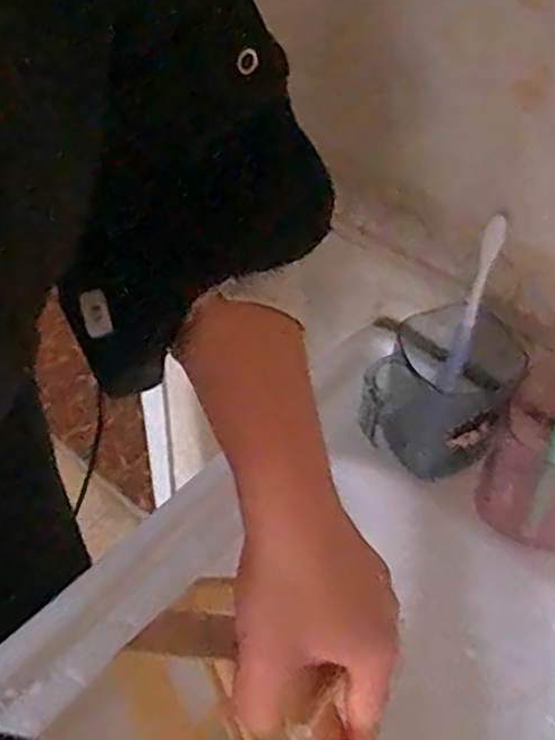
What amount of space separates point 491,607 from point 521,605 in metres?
0.022

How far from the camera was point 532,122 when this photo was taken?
46.0cm

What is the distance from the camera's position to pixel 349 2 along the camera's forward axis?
0.494m

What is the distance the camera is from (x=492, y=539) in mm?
526

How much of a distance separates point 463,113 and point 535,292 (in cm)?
13.0

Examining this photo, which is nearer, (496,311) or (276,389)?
(276,389)

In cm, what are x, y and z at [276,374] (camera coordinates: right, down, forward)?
(0.0, 0.2, 34.6)

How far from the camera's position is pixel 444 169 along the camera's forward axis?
1.699 feet

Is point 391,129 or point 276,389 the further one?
point 391,129

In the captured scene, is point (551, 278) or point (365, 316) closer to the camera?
point (551, 278)

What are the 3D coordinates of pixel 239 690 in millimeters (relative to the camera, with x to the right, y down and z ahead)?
(-16, 135, 321)

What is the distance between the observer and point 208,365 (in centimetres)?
34.2

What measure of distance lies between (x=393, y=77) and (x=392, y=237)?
0.118 metres

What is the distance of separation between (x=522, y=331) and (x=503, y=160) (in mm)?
120

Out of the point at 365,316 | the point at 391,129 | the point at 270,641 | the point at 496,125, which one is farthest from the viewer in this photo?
the point at 365,316

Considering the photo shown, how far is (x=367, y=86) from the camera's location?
0.519 metres

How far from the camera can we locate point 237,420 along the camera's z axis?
0.340 metres

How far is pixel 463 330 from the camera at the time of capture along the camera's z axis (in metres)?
0.520

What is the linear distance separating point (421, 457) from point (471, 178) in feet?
0.641

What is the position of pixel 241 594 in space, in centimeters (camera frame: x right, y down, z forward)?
(-1.5, 9.7, 33.0)

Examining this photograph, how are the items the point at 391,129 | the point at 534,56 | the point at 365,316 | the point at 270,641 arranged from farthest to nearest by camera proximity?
the point at 365,316 > the point at 391,129 > the point at 534,56 > the point at 270,641

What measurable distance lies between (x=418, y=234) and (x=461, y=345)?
0.301 feet

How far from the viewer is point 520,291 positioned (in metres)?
0.521
